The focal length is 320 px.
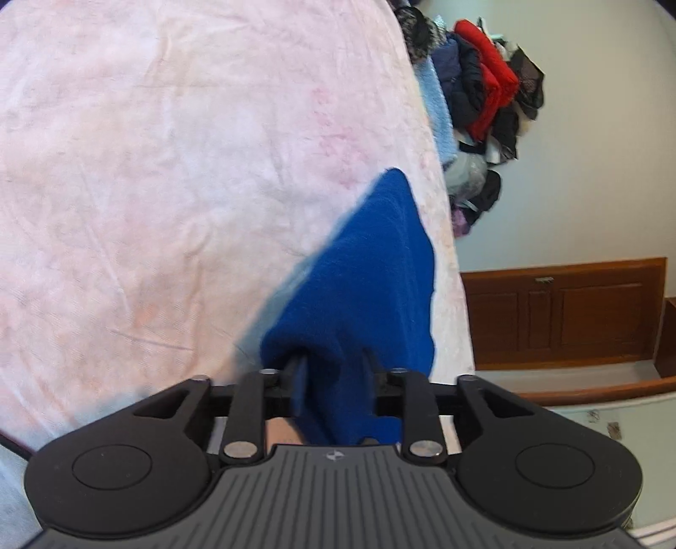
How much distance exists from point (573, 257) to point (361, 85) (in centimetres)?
231.1

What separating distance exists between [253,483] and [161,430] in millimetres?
28

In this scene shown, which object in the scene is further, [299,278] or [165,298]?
[299,278]

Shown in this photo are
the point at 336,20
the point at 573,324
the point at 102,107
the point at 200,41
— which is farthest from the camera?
the point at 573,324

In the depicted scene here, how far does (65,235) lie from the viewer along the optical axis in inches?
3.56

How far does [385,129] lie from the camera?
14.20 inches

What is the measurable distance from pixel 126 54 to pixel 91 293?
11.9cm

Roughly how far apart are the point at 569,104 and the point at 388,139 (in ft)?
7.135

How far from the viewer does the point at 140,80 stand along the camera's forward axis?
11.2 centimetres

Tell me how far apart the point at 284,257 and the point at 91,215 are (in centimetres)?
12.4

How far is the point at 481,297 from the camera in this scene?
229.1 cm

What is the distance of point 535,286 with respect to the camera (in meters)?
2.051

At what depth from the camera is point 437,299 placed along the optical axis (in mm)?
510

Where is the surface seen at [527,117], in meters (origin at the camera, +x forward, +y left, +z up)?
(1.500, -1.201, 1.015)

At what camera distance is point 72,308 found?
0.305 feet

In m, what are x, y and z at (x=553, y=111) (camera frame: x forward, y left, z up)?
(1.557, -1.518, 1.171)

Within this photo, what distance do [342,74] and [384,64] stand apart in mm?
156

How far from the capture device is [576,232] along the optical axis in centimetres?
177.2

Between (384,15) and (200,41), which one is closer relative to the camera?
(200,41)

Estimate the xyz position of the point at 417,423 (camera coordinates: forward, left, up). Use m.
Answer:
(0.070, -0.020, -0.035)

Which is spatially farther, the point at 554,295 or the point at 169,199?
the point at 554,295

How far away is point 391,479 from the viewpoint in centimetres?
5.1

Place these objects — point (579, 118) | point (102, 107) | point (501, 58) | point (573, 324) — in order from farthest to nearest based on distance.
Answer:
point (573, 324)
point (579, 118)
point (501, 58)
point (102, 107)
